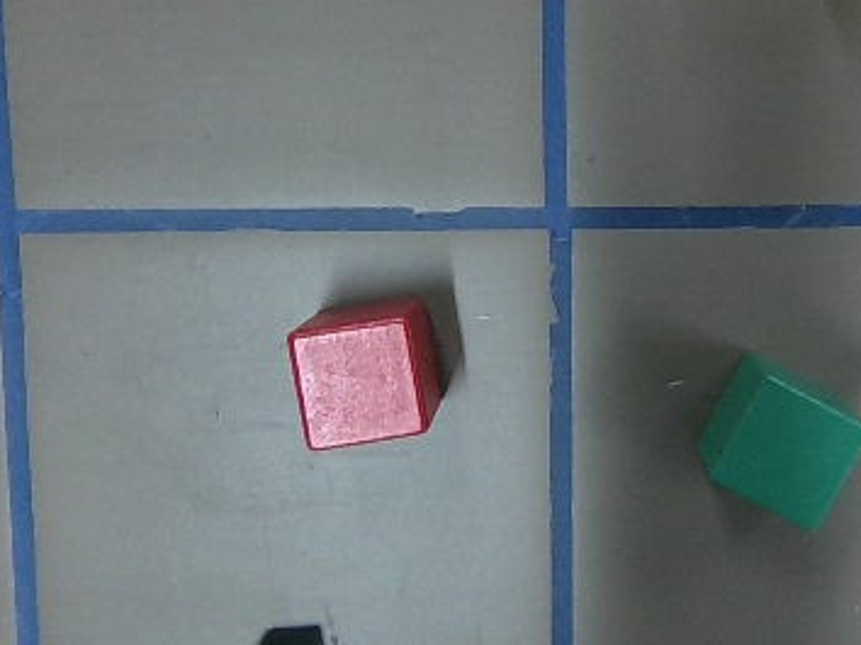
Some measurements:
1. Is the green block @ (786, 444) to the right of the red block @ (363, 359) or to the left of it, in the image?
right
2. is a 1 inch opening between the fingers too small for the red block @ (363, 359)? (yes/no)
yes
